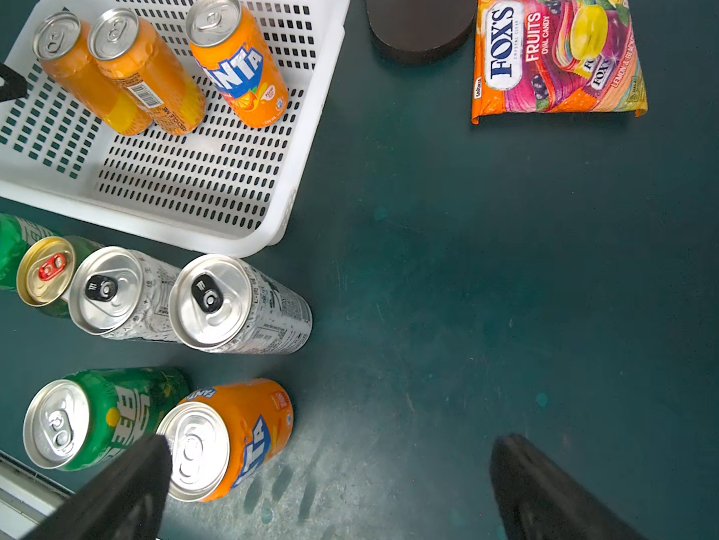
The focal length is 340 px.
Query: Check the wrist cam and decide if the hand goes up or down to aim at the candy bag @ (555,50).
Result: up
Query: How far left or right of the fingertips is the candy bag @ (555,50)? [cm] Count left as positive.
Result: -22.4
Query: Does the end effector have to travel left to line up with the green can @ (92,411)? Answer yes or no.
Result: yes
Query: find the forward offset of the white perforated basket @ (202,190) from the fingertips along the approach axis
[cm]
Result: 33.0
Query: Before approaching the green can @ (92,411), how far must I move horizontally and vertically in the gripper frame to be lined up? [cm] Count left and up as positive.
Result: [16.4, -10.4]
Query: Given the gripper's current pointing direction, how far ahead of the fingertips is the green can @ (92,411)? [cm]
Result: 10.5
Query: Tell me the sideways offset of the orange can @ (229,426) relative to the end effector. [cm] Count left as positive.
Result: 6.1
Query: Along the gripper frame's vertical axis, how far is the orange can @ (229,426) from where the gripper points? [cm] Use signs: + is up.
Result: -9.5
